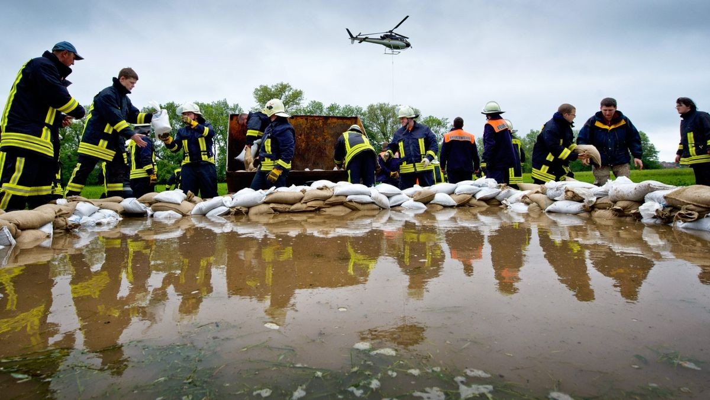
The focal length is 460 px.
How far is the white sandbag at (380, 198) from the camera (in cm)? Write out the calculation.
Opposite edges: (370, 191), (390, 207)
Actual span ≈ 29.4 cm
Apparent span = √((390 − 370)² + (207 − 191)²) = 26 px
Distance = focal length × actual span / apparent span = 460 × 29.4 / 26 = 520.2 cm
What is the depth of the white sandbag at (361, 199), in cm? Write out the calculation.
Opposite edges: (346, 198), (374, 200)
Actual span ≈ 31.4 cm
Apparent span = √((374 − 346)² + (200 − 198)²) = 28 px
Distance = focal length × actual span / apparent span = 460 × 31.4 / 28 = 515.9 cm
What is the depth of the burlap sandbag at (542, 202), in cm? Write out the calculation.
Opposite edges: (529, 194), (547, 207)
Actual span ≈ 24.7 cm
Apparent span = √((547 − 529)² + (207 − 194)²) = 22 px
Distance = focal length × actual span / apparent span = 460 × 24.7 / 22 = 516.5 cm
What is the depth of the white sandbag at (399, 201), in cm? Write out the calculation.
Opposite edges: (389, 204), (410, 197)
Actual span ≈ 26.3 cm
Apparent span = √((410 − 389)² + (204 − 197)²) = 22 px
Distance = focal length × actual span / apparent span = 460 × 26.3 / 22 = 549.9 cm
